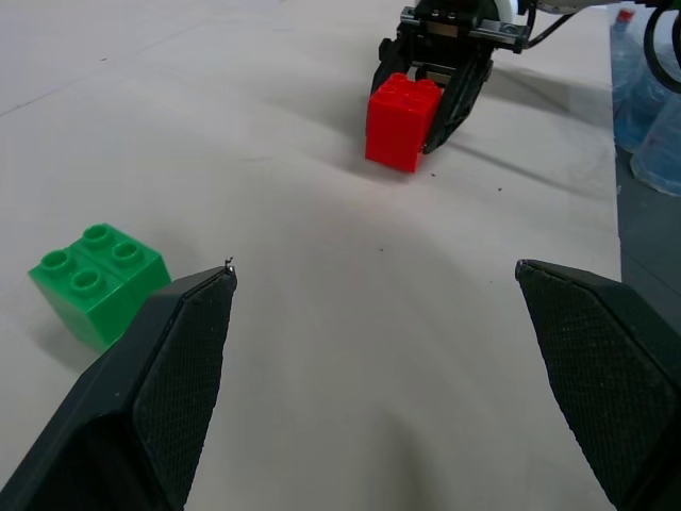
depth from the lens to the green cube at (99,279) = 5.5 in.
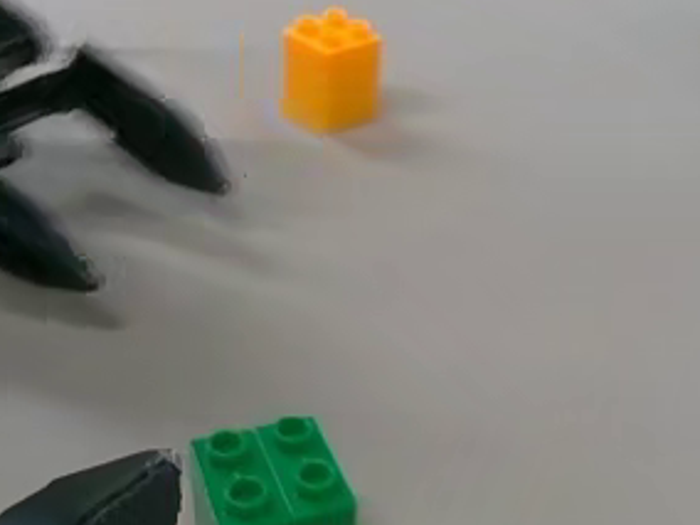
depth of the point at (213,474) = 8.1 in.
